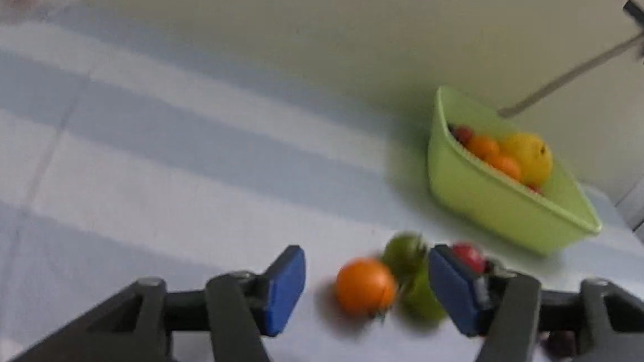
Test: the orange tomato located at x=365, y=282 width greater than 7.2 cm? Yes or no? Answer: no
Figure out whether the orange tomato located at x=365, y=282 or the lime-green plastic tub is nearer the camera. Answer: the orange tomato
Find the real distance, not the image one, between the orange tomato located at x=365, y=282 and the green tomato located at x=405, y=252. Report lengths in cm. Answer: 4.5 cm
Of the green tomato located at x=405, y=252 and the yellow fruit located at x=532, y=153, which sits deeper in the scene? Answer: the yellow fruit
